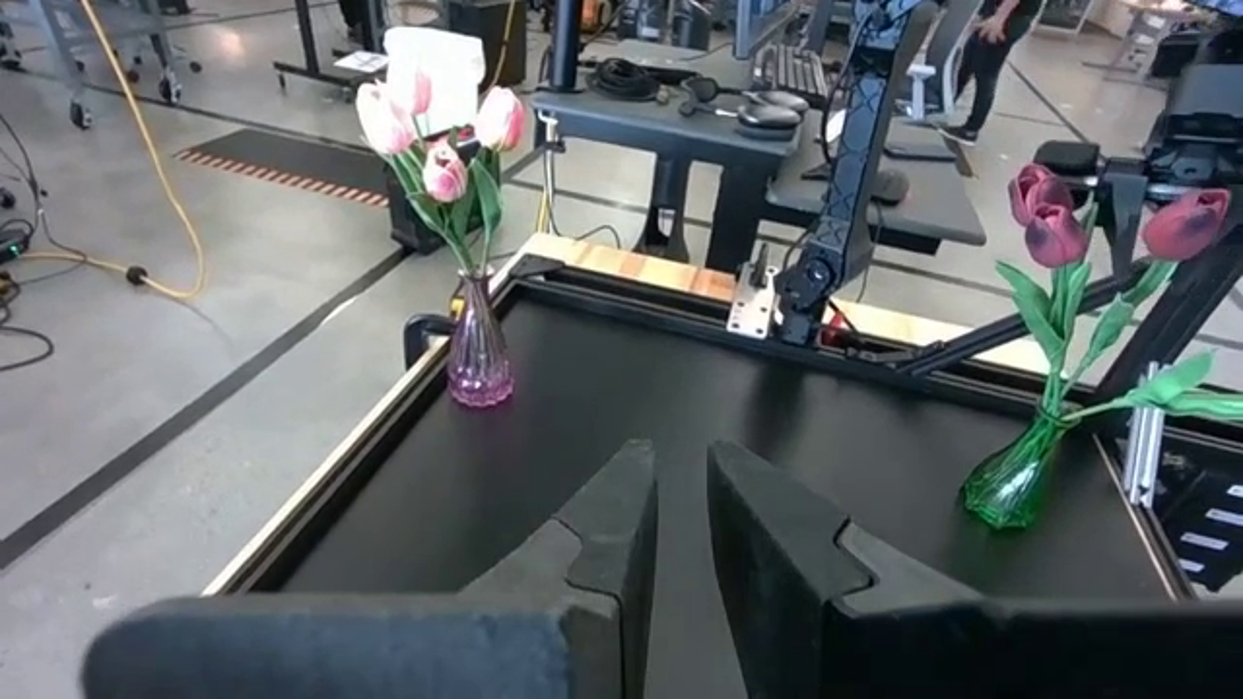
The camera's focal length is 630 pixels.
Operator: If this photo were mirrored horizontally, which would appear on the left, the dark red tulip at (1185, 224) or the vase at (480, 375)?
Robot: The dark red tulip.
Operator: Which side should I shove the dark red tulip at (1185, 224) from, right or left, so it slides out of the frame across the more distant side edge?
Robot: Right.
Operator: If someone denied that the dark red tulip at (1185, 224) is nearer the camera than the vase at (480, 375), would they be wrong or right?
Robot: Wrong.
